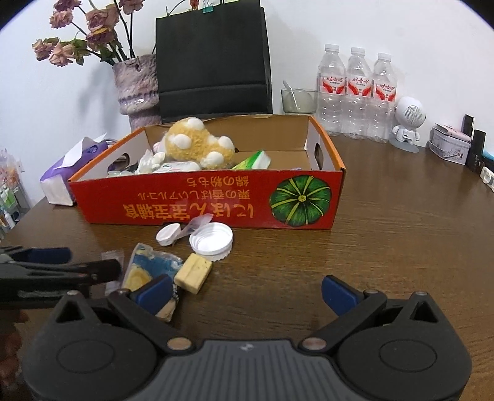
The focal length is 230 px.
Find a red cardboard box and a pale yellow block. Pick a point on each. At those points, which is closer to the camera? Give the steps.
Red cardboard box: at (297, 194), depth ~ 20.8 cm
Pale yellow block: at (191, 277), depth ~ 18.1 cm
Comparison: 18.1 < 20.8
Closer to the camera: pale yellow block
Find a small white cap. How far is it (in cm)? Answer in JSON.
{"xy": [355, 50], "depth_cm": 36.2}
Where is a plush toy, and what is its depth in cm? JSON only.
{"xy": [187, 141], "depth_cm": 27.7}
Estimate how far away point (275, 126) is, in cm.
38.0
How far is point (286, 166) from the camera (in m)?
0.361
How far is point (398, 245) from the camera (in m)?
0.207
